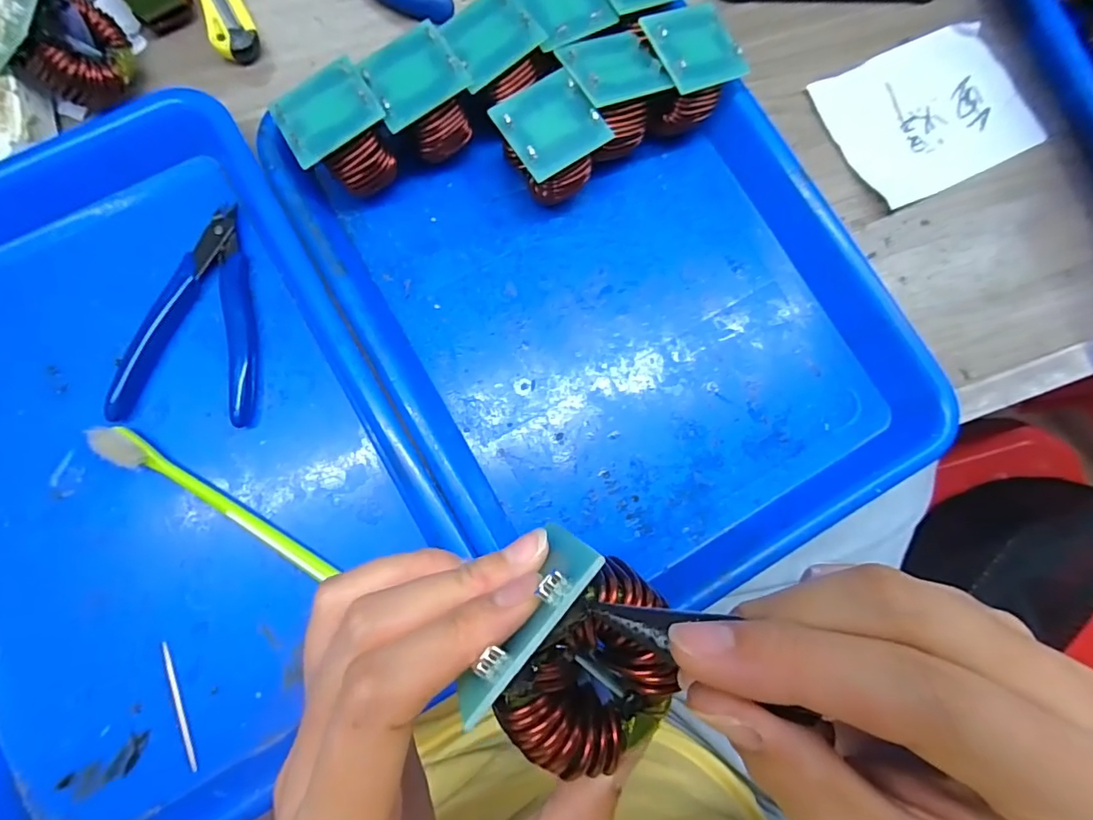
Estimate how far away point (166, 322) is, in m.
0.267
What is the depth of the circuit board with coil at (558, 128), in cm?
27.5
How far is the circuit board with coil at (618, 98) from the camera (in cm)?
27.9
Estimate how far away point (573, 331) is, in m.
0.258
